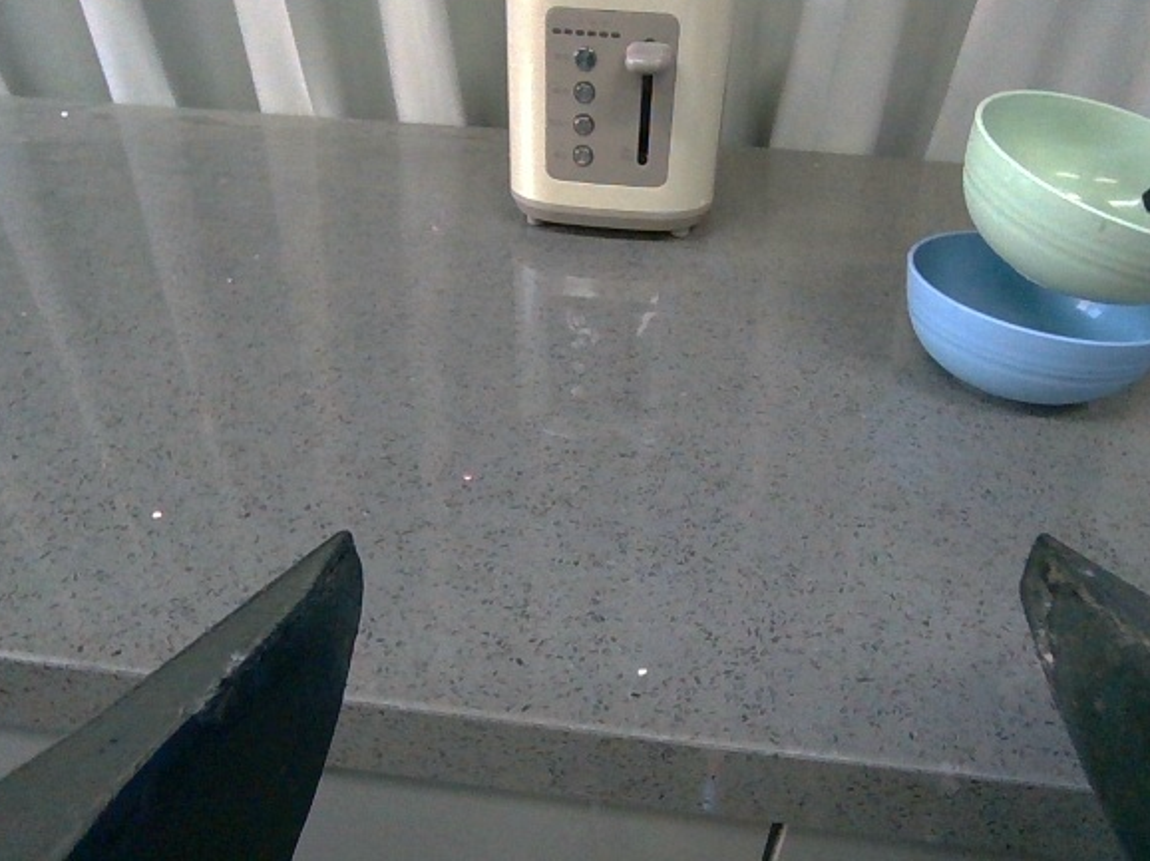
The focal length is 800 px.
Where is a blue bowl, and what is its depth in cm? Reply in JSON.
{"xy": [1015, 339], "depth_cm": 35.8}
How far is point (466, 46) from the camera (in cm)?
79.1
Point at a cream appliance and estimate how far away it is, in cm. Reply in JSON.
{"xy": [621, 20], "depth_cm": 48.9}
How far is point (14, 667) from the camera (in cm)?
25.9
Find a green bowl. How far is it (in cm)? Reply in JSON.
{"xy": [1059, 166], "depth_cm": 41.5}
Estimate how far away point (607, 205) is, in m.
0.554
